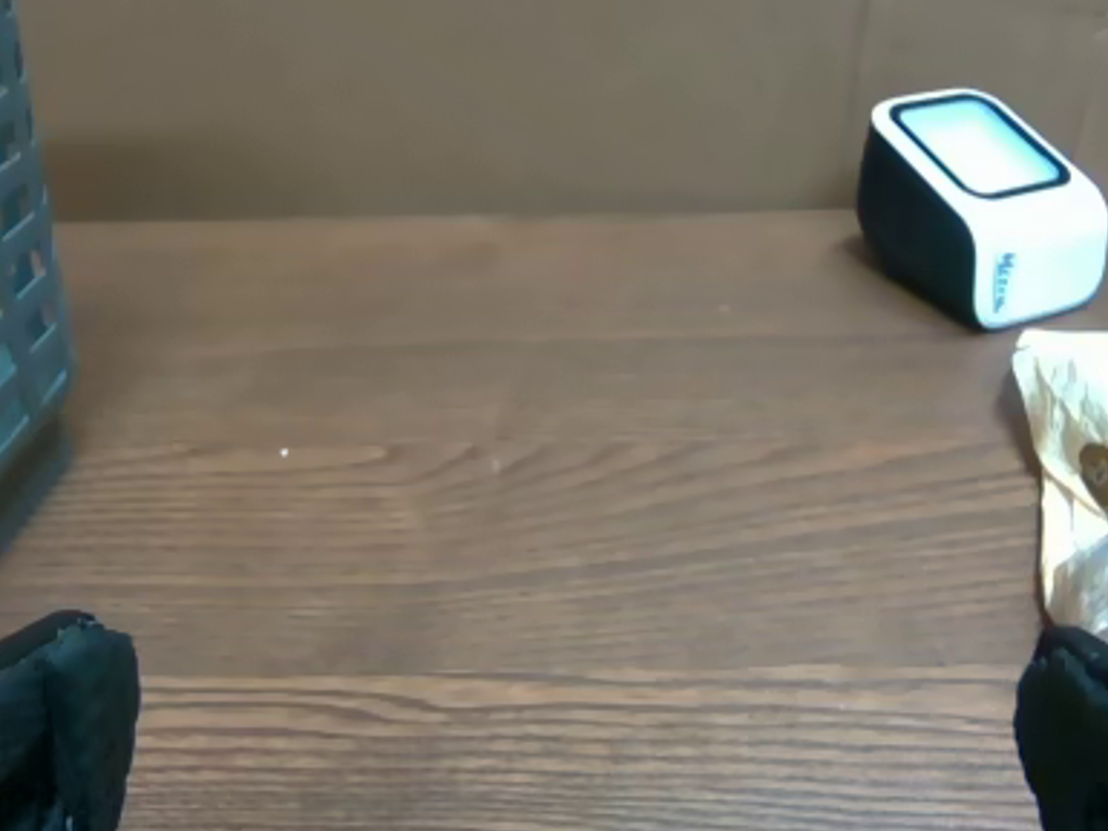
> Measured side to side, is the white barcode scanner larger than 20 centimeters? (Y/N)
N.
